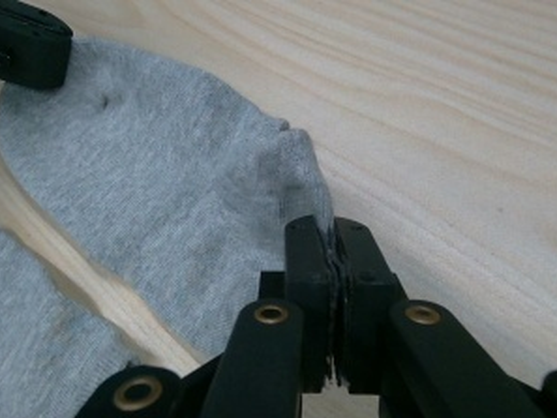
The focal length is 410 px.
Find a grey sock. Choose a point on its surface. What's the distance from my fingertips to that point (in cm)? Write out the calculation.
Where the fingertips would meet: at (320, 248), depth: about 11.2 cm
Grey sock: at (173, 177), depth: about 15.1 cm
Ahead = object depth - fingertip depth = 15.1 - 11.2 = 3.9 cm
Right of the fingertips: about -5.1 cm
Down from the fingertips: about -2.4 cm
Straight-line distance = sqrt(ahead^2 + right^2 + down^2) = sqrt(3.9^2 + (-5.1)^2 + (-2.4)^2) = 6.9 cm
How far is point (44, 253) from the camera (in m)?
0.156
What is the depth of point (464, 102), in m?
0.149
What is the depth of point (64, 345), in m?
0.133
